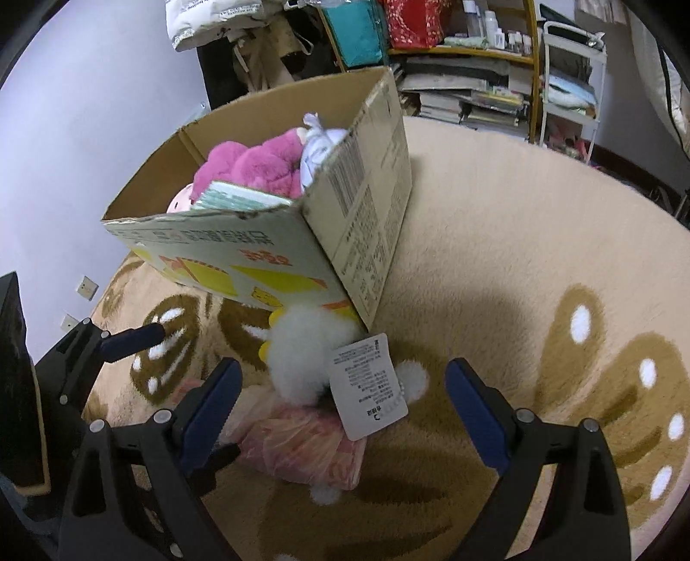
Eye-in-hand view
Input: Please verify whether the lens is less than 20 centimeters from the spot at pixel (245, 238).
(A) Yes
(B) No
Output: (A) Yes
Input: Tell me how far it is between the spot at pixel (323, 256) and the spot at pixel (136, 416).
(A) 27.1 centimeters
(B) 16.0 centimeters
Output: (A) 27.1 centimeters
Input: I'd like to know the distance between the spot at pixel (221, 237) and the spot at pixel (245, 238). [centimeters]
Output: 1.5 centimeters
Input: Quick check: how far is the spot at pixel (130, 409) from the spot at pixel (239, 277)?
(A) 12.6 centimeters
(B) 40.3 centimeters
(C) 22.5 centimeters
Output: (C) 22.5 centimeters
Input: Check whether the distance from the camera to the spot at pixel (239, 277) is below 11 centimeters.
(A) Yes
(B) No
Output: (B) No
